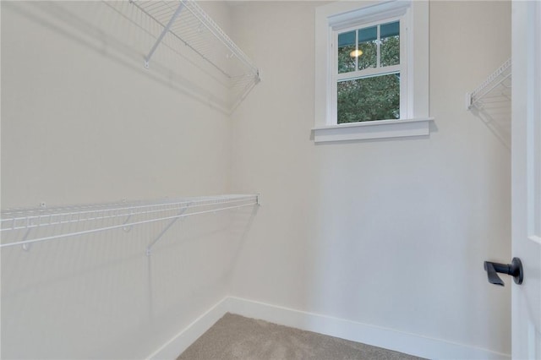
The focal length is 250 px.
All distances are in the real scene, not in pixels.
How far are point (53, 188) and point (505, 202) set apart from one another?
6.82 ft

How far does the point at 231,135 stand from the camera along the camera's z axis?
202cm

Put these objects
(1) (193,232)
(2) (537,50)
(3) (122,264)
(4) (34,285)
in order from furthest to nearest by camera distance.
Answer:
(1) (193,232) > (3) (122,264) > (4) (34,285) > (2) (537,50)

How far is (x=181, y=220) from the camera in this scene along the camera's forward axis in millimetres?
1525

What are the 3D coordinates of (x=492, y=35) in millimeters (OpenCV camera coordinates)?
(1204, -787, 1377)

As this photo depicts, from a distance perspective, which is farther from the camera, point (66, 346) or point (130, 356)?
point (130, 356)

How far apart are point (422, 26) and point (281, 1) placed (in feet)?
3.18

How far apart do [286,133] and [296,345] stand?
1395 mm

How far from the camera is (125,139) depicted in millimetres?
1180

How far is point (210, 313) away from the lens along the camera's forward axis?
5.81 feet

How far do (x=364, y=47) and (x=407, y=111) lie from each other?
53cm

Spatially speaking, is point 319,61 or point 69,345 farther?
point 319,61

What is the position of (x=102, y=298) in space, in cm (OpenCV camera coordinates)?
(-72, 51, 109)

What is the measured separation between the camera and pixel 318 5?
1.74 meters

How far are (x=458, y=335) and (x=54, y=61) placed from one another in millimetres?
2318

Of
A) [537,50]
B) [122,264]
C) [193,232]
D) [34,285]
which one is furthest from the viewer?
[193,232]

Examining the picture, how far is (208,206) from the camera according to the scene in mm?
1778

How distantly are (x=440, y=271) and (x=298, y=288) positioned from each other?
89cm

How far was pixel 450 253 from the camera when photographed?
145 cm

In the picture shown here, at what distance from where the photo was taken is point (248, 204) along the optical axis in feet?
6.29

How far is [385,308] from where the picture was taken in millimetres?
1585

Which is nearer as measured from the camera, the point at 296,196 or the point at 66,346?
the point at 66,346

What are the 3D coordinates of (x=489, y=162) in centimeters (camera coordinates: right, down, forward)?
(119, -9, 138)
